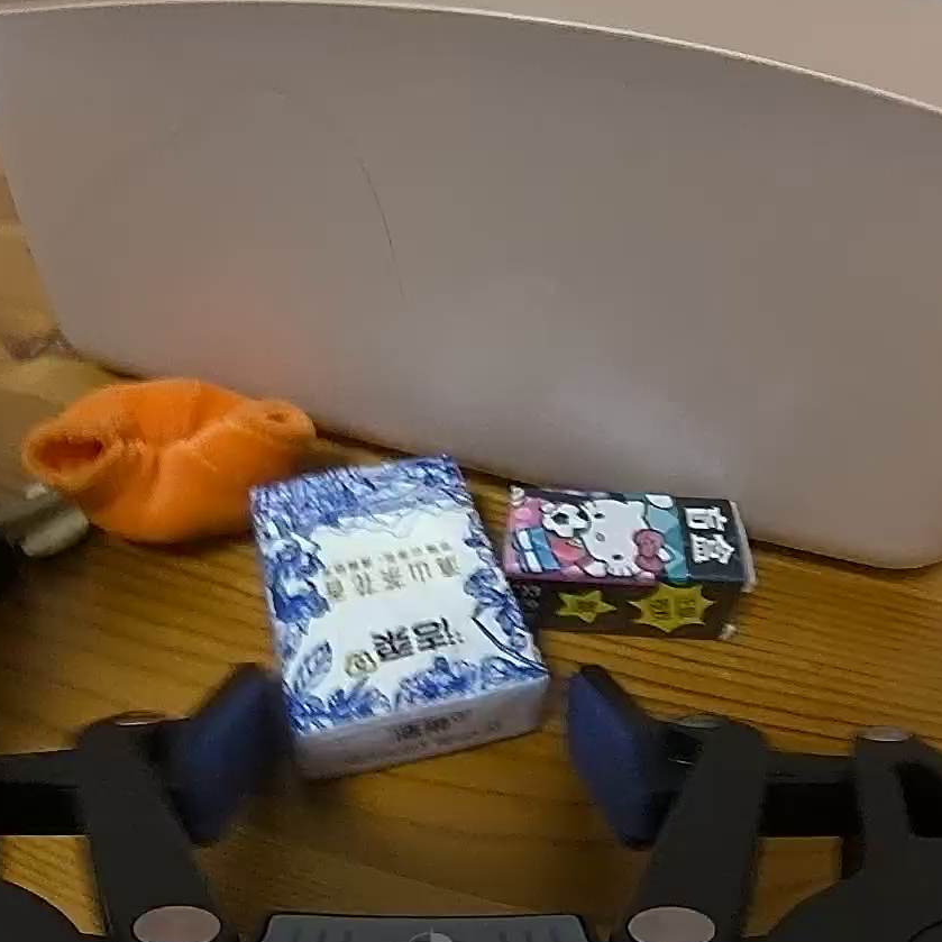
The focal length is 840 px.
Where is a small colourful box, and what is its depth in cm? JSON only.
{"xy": [649, 565], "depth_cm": 16.4}
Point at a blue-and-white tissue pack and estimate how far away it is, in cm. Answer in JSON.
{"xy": [400, 636], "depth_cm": 15.2}
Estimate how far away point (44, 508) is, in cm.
18.9
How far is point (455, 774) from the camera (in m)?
0.156
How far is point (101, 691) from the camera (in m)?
0.167
